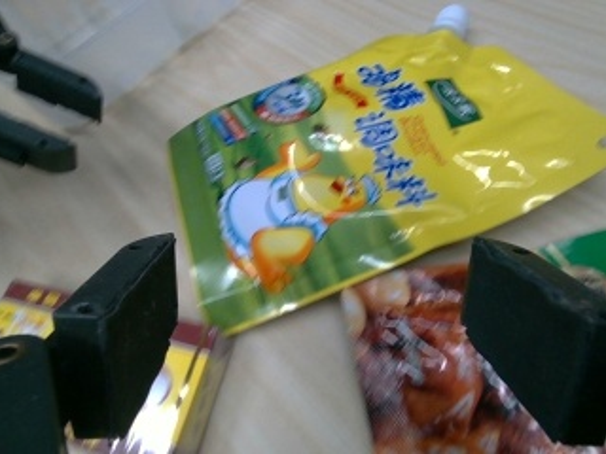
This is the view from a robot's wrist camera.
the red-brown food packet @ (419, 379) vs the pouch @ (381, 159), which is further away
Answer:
The pouch is further.
